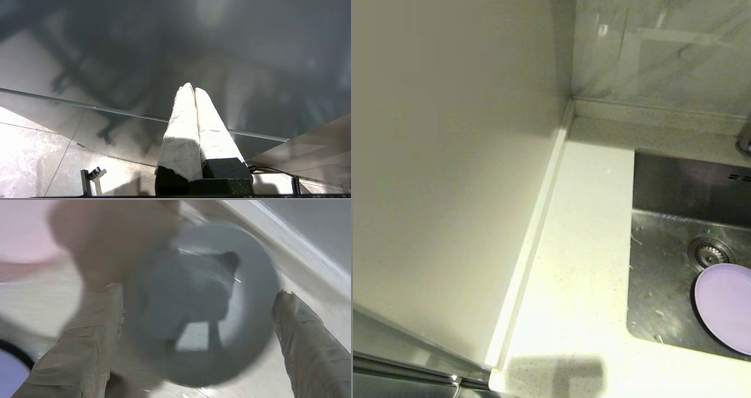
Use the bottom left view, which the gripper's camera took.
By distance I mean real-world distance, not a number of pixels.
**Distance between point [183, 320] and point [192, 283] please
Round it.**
4 cm

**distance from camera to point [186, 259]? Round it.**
23 cm

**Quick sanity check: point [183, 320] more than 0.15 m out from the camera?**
yes

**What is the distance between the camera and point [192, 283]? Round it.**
23 cm

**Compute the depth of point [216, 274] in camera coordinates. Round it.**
23 cm

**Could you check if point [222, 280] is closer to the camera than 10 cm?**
no

